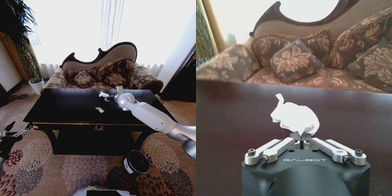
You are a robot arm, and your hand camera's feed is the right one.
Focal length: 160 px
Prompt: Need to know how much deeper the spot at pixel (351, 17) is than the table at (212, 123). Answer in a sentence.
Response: My estimate is 98.5 cm.

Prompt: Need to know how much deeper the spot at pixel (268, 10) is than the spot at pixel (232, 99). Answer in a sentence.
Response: My estimate is 109.3 cm.

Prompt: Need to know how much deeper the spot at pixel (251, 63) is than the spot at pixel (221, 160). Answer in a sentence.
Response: My estimate is 111.5 cm.

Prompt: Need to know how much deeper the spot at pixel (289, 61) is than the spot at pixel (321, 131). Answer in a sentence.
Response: My estimate is 93.2 cm.

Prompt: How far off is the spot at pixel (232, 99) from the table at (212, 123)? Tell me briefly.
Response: Just about 8.0 cm.

